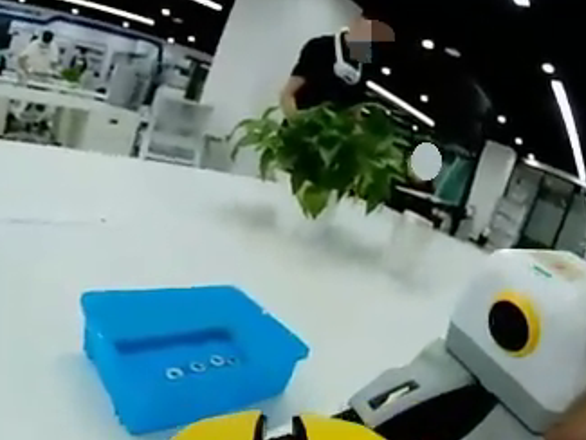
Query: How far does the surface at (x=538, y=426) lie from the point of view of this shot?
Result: 0.12 meters
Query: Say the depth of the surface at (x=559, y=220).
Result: 4.66 meters
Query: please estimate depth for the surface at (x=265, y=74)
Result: 3.11 meters
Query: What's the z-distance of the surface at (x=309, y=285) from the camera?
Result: 0.60 meters
